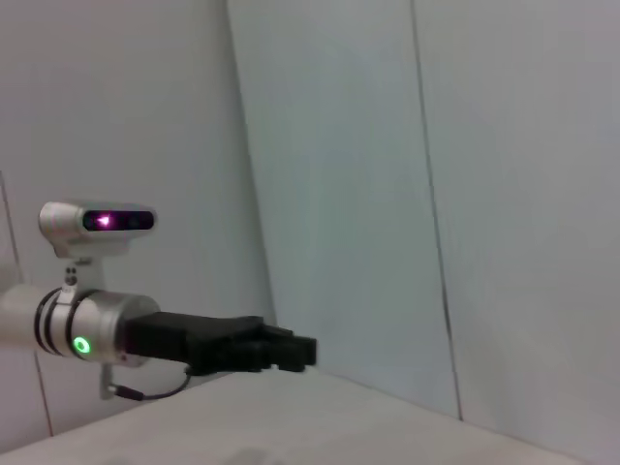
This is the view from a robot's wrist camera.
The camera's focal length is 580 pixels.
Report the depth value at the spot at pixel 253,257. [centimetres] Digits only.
101
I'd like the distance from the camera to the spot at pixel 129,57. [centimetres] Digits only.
88
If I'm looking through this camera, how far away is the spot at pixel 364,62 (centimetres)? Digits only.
73
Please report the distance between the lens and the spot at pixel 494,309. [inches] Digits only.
25
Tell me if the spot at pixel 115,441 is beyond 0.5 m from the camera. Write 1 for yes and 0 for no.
1
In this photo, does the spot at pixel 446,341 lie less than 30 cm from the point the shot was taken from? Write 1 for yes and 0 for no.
0
